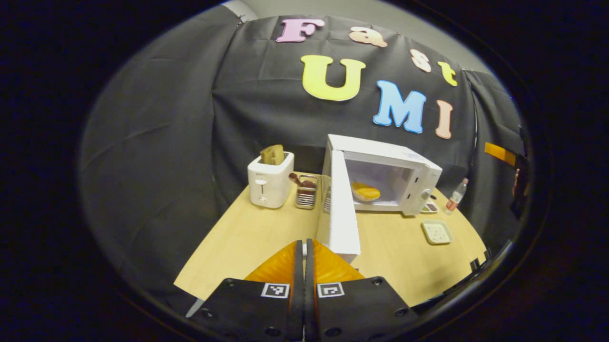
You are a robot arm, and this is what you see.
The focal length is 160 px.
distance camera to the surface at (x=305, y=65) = 0.609 meters
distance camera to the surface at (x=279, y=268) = 0.089 meters
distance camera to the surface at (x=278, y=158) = 0.549 meters
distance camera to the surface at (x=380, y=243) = 0.405 meters
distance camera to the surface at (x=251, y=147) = 0.796 meters
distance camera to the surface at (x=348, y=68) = 0.609 meters
